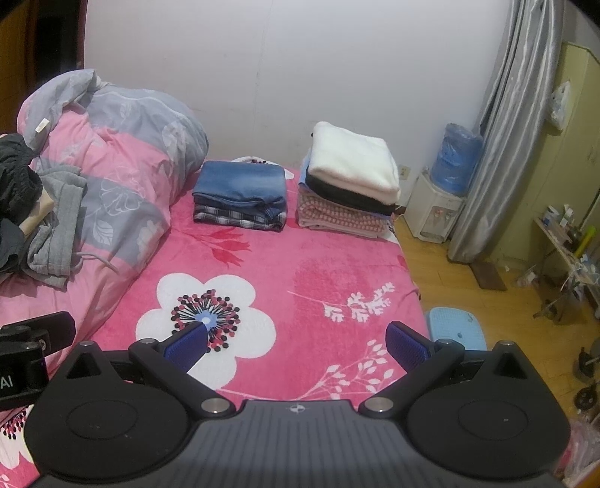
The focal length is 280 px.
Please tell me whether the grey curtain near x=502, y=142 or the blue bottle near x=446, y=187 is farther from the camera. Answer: the blue bottle
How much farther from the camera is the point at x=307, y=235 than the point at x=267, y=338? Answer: ~223 mm
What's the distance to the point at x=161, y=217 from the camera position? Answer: ~549 mm
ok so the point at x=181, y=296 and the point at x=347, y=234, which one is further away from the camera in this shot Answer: the point at x=347, y=234
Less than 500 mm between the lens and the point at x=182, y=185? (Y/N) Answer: N
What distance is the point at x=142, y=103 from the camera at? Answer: ~562 mm
